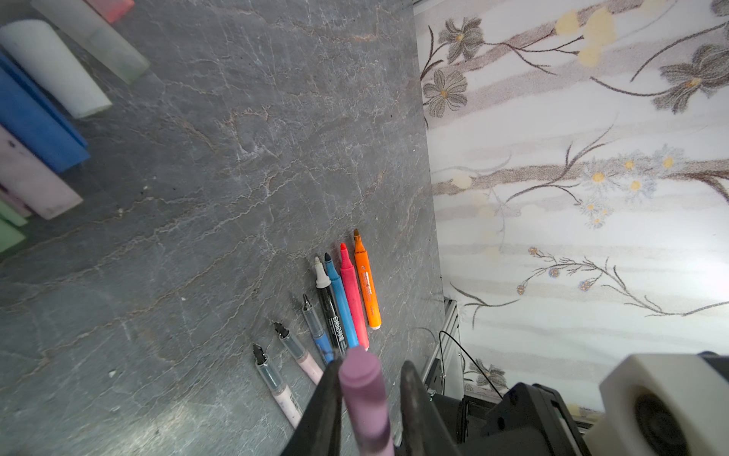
- What lateral offset do the fingertips have to make up to be aligned with the white cap at (322, 279)?
A) 4.4 centimeters to the right B) 4.4 centimeters to the left
- B
- Give the along-axis distance from the fingertip plane to the white cap at (322, 279).
A) 19.8 centimeters B) 12.9 centimeters C) 30.4 centimeters
- B
